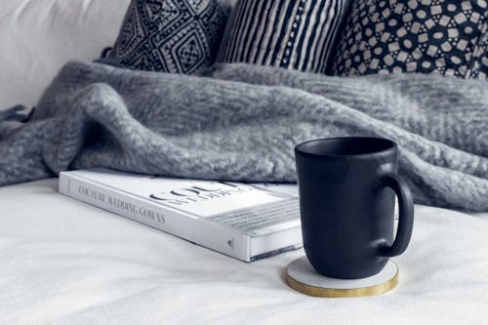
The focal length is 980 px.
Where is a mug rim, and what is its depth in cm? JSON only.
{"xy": [363, 154], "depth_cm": 81.0}
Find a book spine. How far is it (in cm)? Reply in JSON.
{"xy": [156, 216], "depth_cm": 102.8}
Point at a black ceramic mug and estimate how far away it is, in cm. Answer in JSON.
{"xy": [351, 205], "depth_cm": 82.0}
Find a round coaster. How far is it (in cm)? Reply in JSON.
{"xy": [339, 286], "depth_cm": 83.5}
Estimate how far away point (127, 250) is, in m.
0.967
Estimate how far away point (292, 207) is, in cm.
101.3
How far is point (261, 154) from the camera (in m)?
1.123
